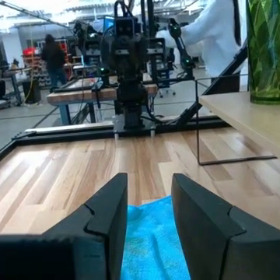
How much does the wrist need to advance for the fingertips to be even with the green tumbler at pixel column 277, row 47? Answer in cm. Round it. Looks like 29 cm.
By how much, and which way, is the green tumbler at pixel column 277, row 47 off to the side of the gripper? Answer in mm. Just about 200 mm to the right.
